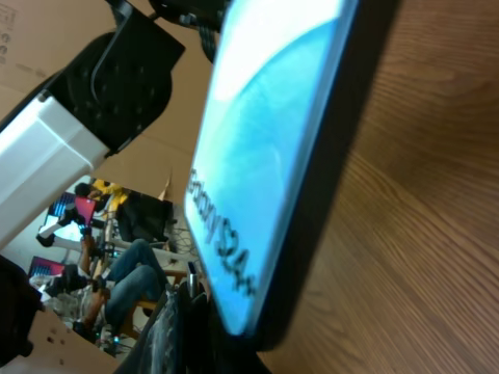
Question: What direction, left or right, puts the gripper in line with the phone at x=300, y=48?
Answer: Right!

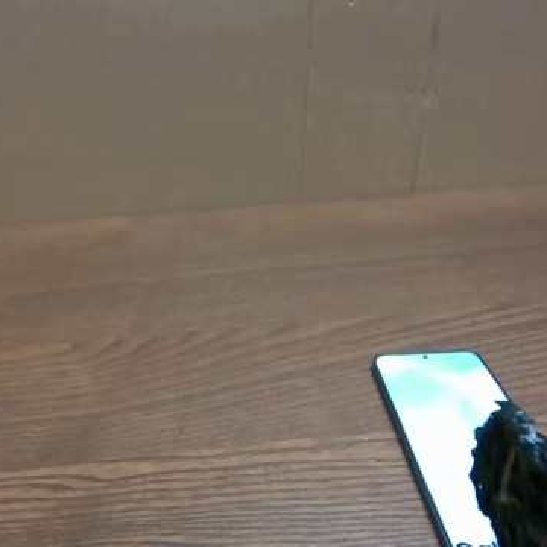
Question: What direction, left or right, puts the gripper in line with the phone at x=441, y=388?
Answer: Right!

